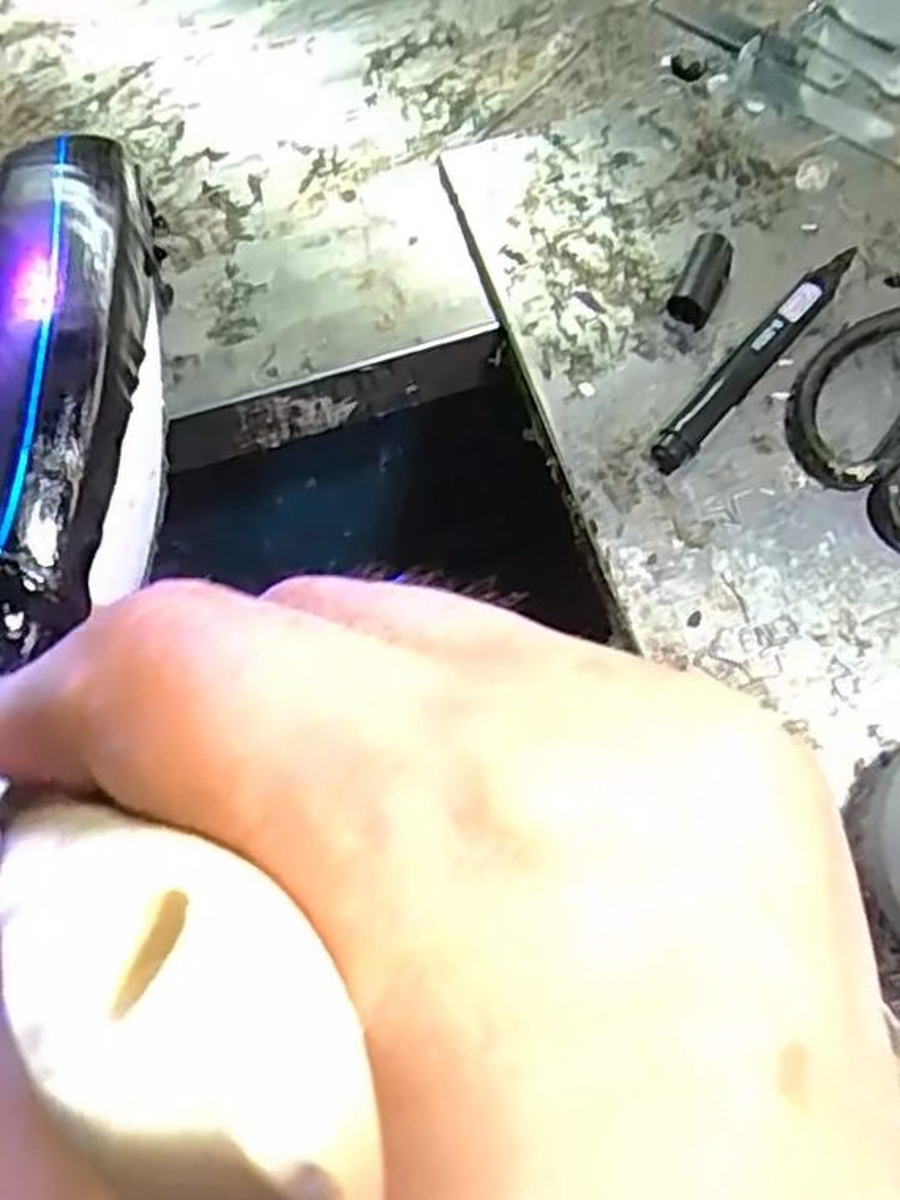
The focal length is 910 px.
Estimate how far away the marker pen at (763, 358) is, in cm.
36.4
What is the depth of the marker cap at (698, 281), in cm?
37.8
